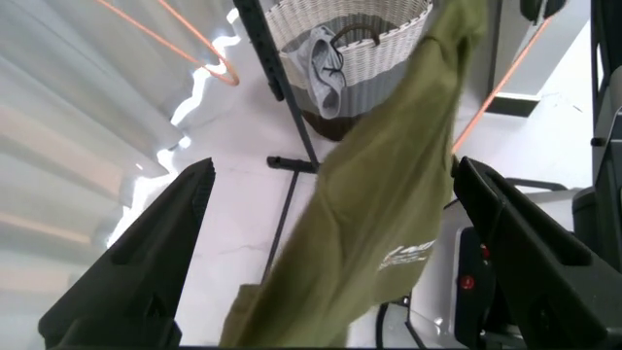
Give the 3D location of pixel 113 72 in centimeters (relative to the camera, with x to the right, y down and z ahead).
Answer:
(-63.6, -34.1, 101.1)

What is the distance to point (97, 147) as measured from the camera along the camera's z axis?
108.1 centimetres

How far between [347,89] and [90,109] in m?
0.826

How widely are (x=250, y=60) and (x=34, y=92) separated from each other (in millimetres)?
858

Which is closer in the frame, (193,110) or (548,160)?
(548,160)

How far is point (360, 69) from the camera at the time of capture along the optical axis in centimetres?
88.5

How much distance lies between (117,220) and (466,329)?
124.7 cm

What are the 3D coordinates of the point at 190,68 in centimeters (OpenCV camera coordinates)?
(-54.0, -49.5, 142.2)

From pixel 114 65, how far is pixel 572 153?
5.044 ft

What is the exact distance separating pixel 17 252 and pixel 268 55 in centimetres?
91.6

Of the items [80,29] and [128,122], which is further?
[128,122]

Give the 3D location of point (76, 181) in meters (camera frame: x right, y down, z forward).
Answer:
(-0.780, 0.013, 1.043)

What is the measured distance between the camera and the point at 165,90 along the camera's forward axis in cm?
130.3

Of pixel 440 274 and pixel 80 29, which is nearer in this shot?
pixel 440 274

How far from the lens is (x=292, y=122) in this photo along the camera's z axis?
130.6cm

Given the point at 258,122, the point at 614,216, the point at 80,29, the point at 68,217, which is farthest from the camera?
the point at 258,122

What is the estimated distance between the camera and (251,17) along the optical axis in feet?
1.956

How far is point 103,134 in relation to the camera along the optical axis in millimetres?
1041

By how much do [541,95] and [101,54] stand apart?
1413 millimetres

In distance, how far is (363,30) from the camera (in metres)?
0.845

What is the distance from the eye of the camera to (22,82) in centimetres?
83.6

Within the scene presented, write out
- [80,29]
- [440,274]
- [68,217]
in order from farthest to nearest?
[68,217] > [80,29] > [440,274]

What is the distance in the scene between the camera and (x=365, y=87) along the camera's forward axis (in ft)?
3.123
